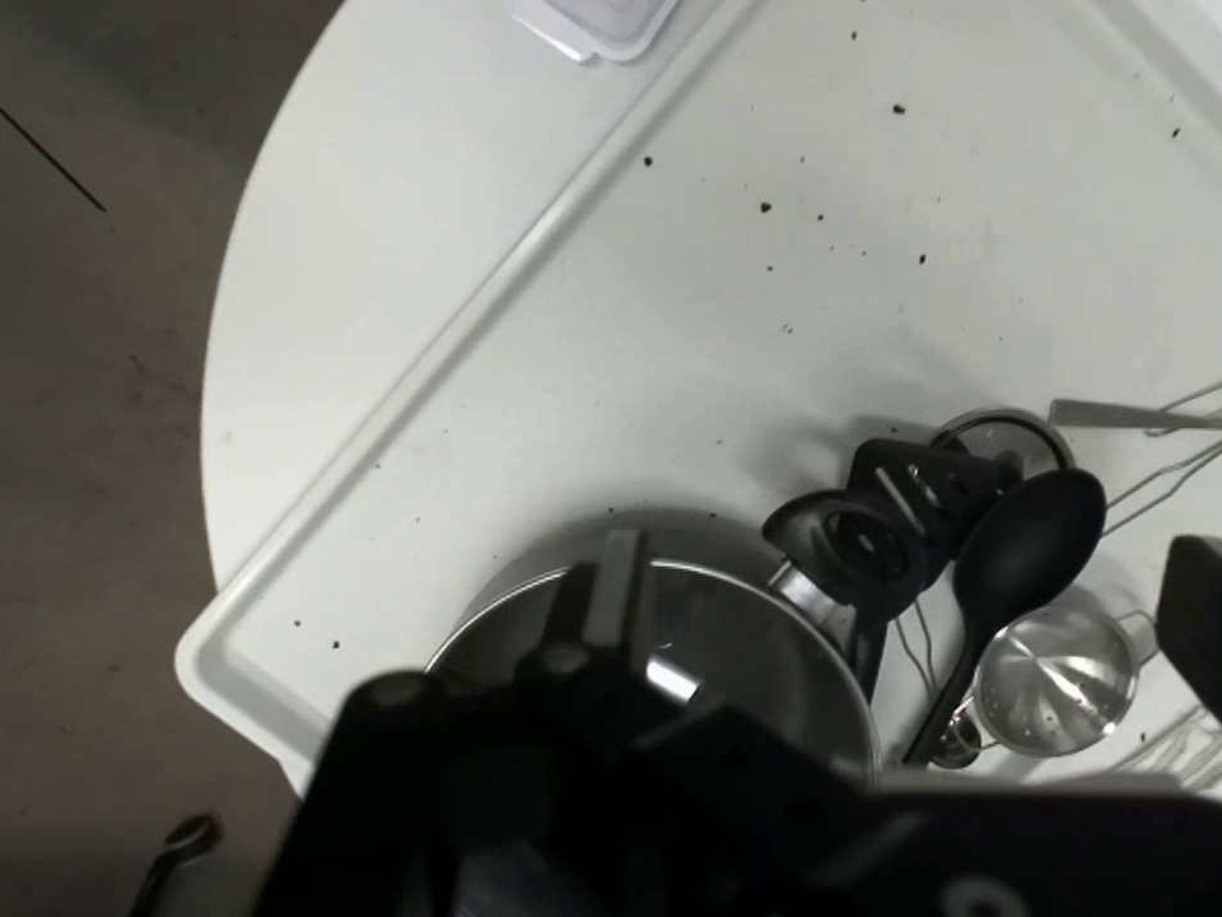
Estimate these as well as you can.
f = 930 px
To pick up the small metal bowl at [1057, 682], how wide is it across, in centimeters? 8.9 centimeters.
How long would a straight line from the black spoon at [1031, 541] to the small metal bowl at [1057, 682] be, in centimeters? 9.7 centimeters.
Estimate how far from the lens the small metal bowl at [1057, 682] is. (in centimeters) 55.2 centimeters.
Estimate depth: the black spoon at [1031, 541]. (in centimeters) 51.5 centimeters.
